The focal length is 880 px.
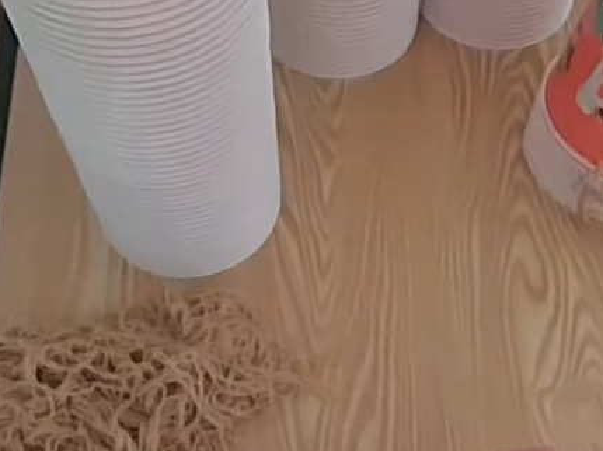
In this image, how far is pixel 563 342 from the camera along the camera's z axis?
0.74 m

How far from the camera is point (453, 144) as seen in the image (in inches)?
33.09

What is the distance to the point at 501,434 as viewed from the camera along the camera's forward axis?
699 millimetres

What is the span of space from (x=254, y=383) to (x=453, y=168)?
0.29 m

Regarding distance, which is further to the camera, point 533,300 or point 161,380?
point 533,300

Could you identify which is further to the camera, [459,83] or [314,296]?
[459,83]

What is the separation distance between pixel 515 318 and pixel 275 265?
21.5 centimetres

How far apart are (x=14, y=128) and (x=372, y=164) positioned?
33.7cm

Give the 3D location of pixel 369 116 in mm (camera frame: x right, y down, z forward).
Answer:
(66, -104, 859)

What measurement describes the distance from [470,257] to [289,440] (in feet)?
0.76

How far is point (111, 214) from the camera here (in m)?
0.72

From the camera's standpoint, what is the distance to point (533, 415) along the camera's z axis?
2.318 ft

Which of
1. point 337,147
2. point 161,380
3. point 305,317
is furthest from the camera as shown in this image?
point 337,147

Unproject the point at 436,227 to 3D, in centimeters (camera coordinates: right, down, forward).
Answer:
(12.4, 0.2, 79.7)

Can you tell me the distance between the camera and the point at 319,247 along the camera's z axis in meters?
0.79

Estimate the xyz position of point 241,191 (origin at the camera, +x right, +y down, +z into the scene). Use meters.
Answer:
(-0.050, -0.028, 0.744)

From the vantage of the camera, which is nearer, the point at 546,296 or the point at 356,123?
the point at 546,296

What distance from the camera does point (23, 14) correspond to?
551mm

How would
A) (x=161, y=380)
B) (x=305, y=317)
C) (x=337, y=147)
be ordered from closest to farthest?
(x=161, y=380), (x=305, y=317), (x=337, y=147)

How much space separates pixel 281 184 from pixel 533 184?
236 mm

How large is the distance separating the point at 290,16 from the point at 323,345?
0.32 meters

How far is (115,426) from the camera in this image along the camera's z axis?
2.202 ft

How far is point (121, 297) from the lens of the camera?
0.78 metres
